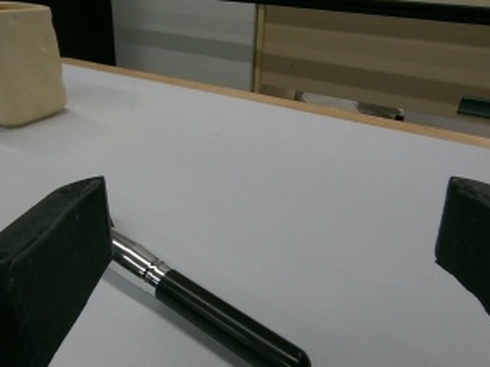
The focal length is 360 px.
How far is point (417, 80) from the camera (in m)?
1.312
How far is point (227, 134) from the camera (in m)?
0.374
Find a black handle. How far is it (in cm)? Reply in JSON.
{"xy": [240, 333], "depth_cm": 15.4}
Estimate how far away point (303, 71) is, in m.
1.493
